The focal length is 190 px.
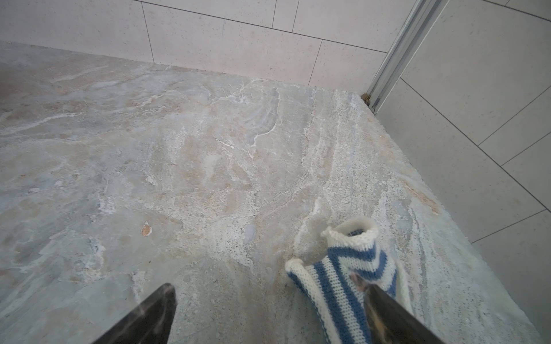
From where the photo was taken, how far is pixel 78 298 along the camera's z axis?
0.127 meters

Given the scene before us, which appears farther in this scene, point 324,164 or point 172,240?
point 324,164

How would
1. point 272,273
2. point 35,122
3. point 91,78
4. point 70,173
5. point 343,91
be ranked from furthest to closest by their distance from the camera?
point 343,91 > point 91,78 > point 35,122 > point 70,173 > point 272,273

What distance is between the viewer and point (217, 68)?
0.378 m

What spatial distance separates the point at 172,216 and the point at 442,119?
0.415 metres

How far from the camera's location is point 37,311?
0.120 m

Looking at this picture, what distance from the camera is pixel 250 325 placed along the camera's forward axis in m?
0.136

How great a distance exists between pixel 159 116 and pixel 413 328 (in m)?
0.296

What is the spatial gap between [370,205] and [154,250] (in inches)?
8.78

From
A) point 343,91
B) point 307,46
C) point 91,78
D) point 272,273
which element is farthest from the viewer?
point 343,91

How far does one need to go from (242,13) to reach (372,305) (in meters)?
0.407

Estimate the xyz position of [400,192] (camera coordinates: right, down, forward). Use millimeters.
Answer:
(173, 8, 248)

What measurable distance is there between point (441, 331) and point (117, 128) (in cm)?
36.8

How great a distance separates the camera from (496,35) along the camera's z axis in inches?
10.05

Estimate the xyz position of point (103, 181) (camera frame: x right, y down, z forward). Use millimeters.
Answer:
(-152, -4, 182)

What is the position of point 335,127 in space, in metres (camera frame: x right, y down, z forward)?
(0.114, -0.088, 0.313)

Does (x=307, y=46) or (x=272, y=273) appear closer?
(x=272, y=273)

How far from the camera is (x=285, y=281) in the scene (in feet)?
0.519

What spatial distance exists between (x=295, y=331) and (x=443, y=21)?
0.476 m

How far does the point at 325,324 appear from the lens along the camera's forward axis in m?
0.127

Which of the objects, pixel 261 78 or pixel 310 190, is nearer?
pixel 310 190

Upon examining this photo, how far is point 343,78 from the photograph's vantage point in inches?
16.17

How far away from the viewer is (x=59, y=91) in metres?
0.248
